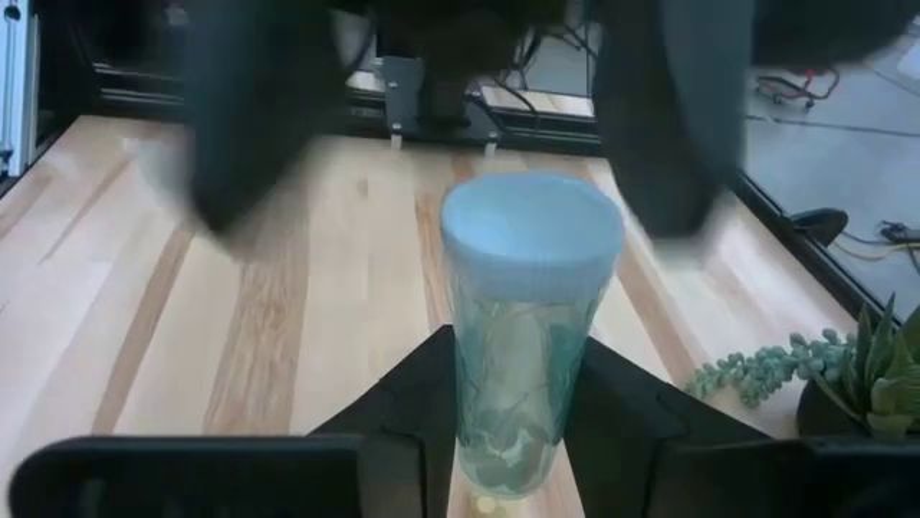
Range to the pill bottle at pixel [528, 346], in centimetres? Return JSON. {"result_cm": 7.8}
